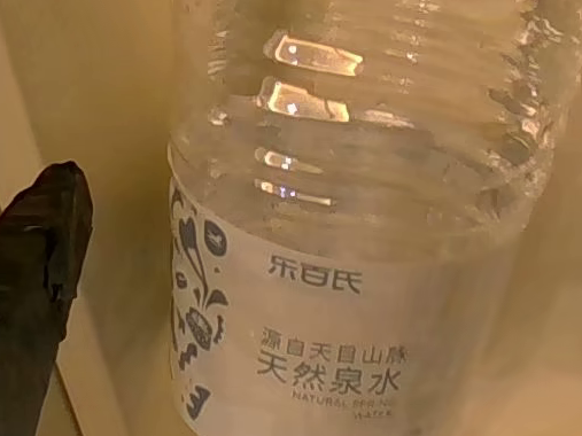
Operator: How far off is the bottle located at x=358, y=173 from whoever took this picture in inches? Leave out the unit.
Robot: 5.1
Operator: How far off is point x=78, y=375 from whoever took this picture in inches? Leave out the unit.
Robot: 6.4
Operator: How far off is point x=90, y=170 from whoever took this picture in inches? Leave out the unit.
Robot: 6.0
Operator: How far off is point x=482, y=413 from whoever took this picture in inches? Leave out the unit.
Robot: 9.5
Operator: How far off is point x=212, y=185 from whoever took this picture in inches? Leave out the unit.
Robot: 5.3
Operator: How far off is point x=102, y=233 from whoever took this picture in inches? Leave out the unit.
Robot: 6.2
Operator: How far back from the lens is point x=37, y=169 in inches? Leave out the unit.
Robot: 5.5
